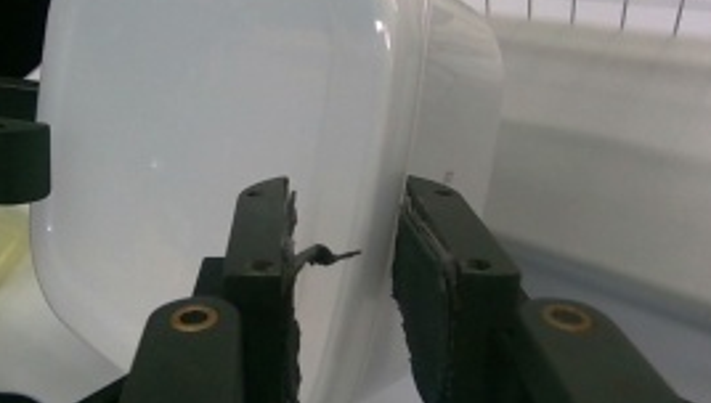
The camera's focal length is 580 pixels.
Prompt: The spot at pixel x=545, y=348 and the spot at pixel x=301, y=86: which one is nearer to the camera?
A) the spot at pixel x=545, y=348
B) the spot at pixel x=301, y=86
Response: A

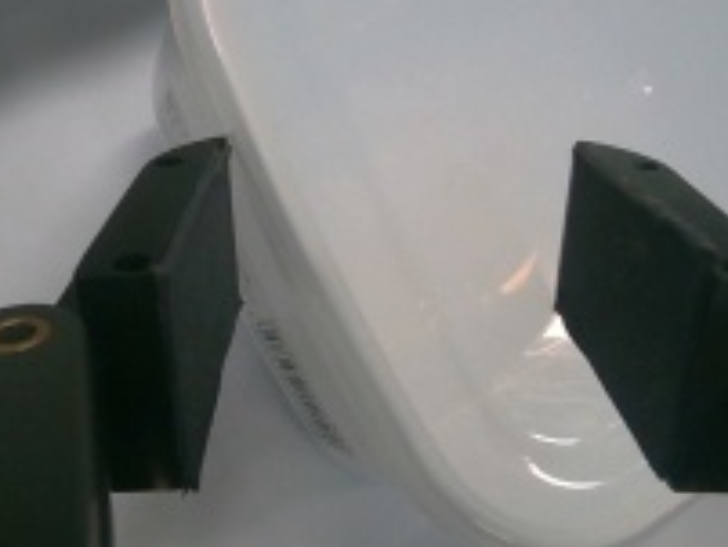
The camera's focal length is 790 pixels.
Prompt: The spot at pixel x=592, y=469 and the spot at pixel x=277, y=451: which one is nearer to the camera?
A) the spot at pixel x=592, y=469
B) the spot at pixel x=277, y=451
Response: A

